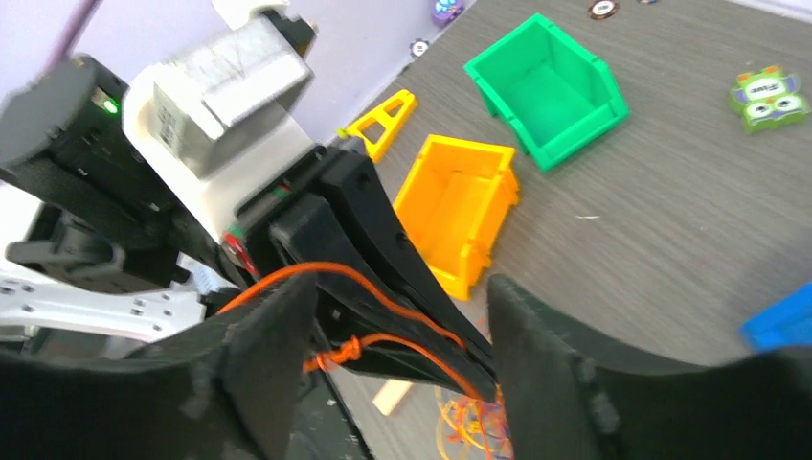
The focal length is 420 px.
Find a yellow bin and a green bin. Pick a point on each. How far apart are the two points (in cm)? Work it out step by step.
Yellow bin: pixel (458, 195), depth ≈ 57.5 cm
Green bin: pixel (545, 81), depth ≈ 58.7 cm
Gap in the image plane ≈ 20.7 cm
Depth gap = 58.7 − 57.5 = 1.2 cm
Straight-line distance = √(gap in the image plane² + depth gap²) = √(20.7² + 1.2²) = 20.7 cm
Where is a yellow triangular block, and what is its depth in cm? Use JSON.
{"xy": [401, 101], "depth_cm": 68.7}
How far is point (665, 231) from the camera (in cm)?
44.2
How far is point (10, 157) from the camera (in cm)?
15.5
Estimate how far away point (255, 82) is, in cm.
12.0
